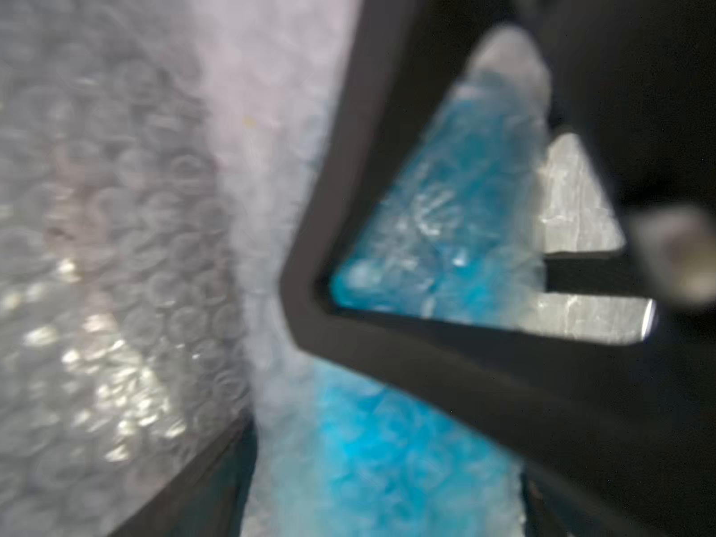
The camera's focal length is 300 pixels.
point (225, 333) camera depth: 9.2 centimetres
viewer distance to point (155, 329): 8.5 centimetres
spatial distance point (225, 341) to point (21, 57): 7.5 centimetres
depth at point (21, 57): 6.7 centimetres
